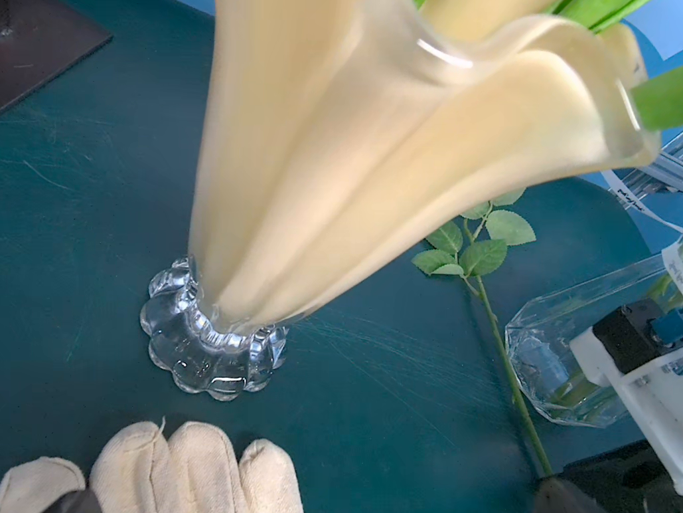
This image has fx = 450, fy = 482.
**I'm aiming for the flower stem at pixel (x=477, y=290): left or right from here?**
right

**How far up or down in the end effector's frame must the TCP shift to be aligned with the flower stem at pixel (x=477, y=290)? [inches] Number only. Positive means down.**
5.5

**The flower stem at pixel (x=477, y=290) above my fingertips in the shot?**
yes

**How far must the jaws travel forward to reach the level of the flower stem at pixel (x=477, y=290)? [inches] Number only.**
10.9

